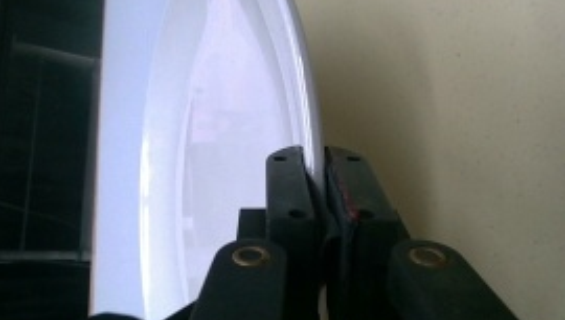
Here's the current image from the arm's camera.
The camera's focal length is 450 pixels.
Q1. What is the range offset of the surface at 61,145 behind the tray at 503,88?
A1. 1532 mm

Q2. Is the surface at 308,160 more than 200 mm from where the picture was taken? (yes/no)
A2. no

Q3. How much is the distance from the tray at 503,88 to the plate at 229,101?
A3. 122 mm

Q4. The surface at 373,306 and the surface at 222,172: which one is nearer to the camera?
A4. the surface at 373,306

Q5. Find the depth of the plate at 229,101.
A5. 218 mm

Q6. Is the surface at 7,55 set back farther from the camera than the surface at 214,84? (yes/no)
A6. yes

